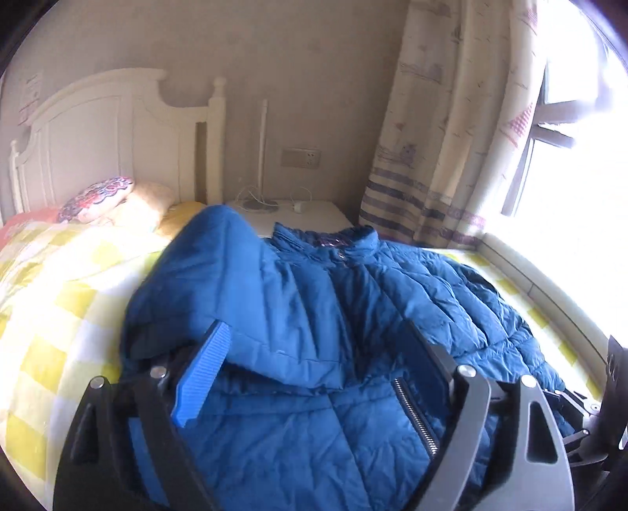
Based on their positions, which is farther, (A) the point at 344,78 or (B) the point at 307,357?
(A) the point at 344,78

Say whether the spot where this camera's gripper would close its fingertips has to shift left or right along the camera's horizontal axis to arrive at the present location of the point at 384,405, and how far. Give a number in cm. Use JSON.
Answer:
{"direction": "right", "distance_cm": 6.2}

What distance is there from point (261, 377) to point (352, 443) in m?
0.091

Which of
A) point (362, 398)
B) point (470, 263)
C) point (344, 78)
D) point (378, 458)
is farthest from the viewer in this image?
point (344, 78)

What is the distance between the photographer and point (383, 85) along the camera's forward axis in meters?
0.893

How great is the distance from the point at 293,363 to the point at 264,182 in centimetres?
100.4

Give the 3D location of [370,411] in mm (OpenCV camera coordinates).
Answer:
(48, 128, 172)

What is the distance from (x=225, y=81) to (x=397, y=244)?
0.943m

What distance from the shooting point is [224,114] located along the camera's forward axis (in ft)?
2.675

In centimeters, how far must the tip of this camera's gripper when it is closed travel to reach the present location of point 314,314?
8.3

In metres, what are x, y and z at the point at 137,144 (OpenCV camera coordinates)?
(-0.776, -0.507, 0.776)

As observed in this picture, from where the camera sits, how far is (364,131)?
1.013m

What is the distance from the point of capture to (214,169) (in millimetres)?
929

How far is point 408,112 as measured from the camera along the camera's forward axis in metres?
0.733

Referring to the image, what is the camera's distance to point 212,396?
168 millimetres

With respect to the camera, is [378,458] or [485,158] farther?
[485,158]

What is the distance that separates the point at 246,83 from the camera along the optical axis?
31.50 inches

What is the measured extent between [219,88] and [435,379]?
1090 mm

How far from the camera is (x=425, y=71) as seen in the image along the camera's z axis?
0.642 m

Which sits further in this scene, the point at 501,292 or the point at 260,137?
the point at 260,137

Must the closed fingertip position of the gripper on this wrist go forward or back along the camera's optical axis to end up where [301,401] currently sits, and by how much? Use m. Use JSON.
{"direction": "forward", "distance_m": 0.047}

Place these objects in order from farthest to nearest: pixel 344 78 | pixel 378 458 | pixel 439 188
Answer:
pixel 344 78
pixel 439 188
pixel 378 458

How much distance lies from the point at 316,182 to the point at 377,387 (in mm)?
1030

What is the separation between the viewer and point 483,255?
541mm

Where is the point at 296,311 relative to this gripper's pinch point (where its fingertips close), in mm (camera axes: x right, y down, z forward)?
(-14, 10, 75)

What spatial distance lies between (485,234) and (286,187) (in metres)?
0.850

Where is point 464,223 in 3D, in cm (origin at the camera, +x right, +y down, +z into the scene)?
(38.0, -9.0, 52.2)
